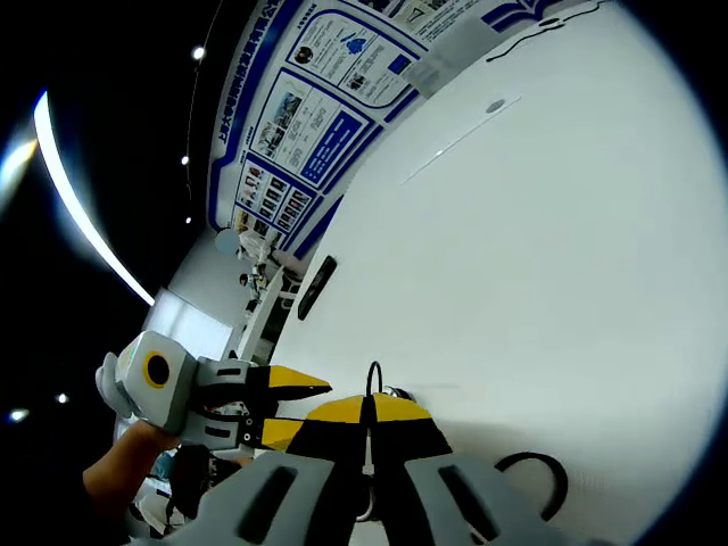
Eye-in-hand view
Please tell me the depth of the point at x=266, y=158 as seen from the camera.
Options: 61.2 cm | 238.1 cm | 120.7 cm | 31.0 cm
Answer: 238.1 cm
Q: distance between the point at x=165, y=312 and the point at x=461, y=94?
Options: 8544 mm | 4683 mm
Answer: 4683 mm
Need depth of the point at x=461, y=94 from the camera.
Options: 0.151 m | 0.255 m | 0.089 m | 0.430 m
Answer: 0.430 m
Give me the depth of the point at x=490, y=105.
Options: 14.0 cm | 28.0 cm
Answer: 28.0 cm
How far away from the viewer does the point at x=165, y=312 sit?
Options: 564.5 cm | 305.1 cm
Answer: 305.1 cm
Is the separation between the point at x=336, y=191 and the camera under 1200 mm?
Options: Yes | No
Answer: No
